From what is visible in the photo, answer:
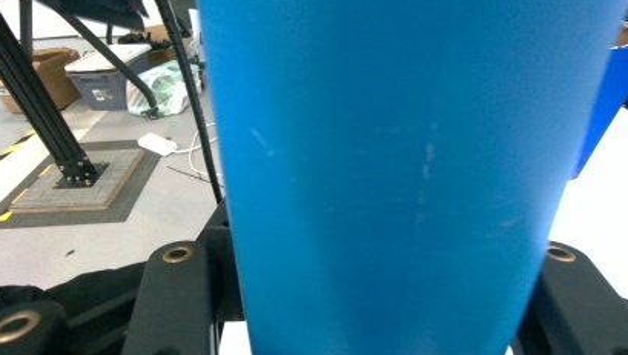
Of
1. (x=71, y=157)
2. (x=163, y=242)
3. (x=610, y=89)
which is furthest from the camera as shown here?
(x=71, y=157)

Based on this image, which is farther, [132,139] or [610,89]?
[132,139]

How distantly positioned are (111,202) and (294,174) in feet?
5.626

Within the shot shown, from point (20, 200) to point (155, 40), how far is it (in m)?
1.800

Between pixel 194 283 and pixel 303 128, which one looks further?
pixel 194 283

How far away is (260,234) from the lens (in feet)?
0.170

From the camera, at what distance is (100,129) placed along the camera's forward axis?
6.795ft

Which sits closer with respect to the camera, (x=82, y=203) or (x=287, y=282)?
(x=287, y=282)

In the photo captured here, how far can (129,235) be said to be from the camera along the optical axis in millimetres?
1324

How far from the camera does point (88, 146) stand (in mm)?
1909

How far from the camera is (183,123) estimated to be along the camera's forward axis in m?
2.051

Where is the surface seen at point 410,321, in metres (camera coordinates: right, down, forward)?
(0.017, 0.025, 0.057)

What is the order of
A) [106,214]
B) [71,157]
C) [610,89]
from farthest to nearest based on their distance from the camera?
[71,157], [106,214], [610,89]

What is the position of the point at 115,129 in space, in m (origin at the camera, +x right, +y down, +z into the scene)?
(-1.225, -0.294, 2.057)

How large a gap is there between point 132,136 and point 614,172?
2.152m

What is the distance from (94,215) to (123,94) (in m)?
1.280

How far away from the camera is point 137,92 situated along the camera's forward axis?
223.7cm

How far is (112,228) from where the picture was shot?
53.85 inches

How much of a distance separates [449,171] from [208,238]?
6.1cm

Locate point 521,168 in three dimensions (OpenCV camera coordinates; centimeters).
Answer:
(2.7, -0.1, 4.3)

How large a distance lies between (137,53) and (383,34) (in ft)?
9.051

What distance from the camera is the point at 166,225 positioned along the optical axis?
1356mm

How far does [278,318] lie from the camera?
0.202 feet
